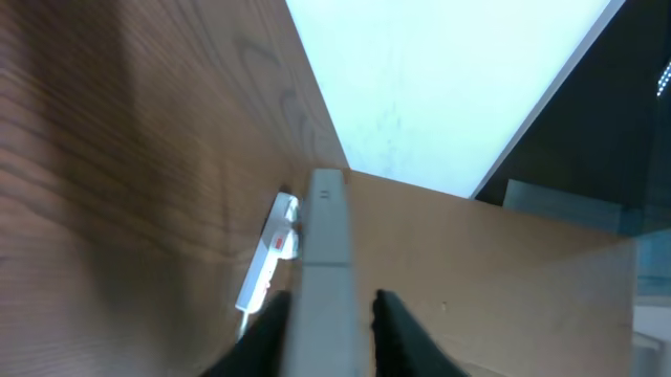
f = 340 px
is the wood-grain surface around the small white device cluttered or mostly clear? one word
clear
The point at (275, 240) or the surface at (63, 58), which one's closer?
The surface at (63, 58)
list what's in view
wood-grain surface, grey gripper part, small white device, white panel, tan panel
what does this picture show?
A blurry grey gripper part with dark tips sits over a brown wood-grain surface, next to a small white device and some white and tan panels.
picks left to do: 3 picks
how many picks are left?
3 picks
